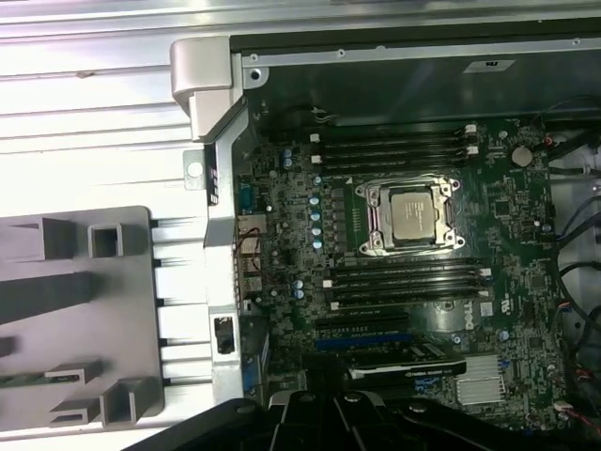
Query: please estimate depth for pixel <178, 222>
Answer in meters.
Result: 0.375 m.
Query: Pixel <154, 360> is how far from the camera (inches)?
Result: 14.3 in.
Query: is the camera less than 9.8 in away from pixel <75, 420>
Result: No.
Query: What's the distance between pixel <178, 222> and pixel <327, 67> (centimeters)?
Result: 22.5 cm.
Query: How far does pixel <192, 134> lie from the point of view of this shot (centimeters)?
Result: 21.8 cm.
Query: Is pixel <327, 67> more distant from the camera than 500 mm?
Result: No.
